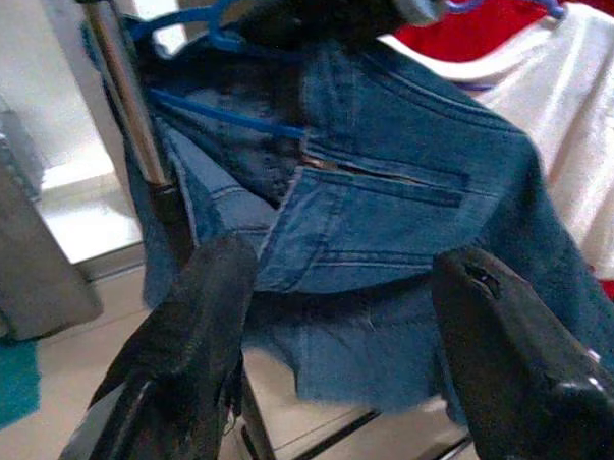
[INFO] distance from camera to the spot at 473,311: 0.079 m
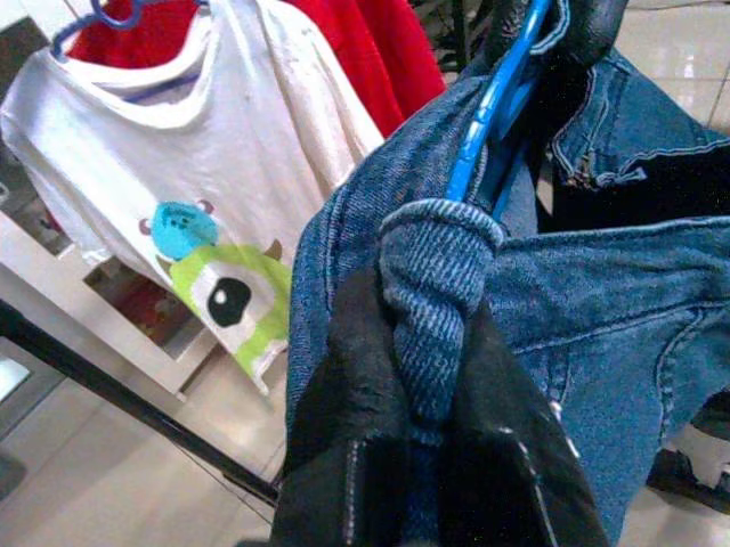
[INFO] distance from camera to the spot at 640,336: 0.141 m
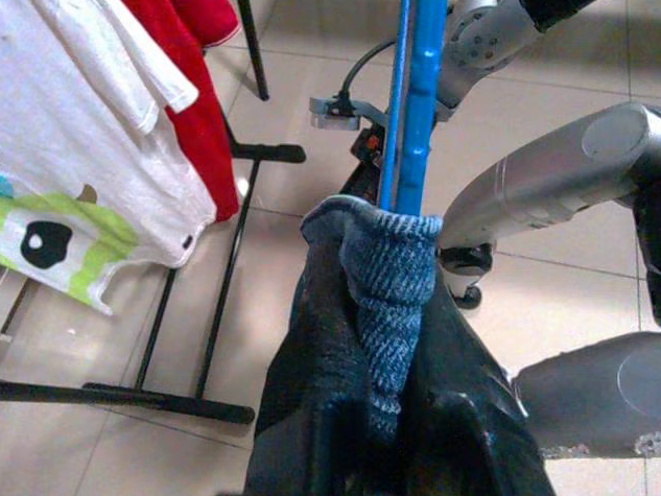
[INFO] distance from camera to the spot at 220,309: 1.006 m
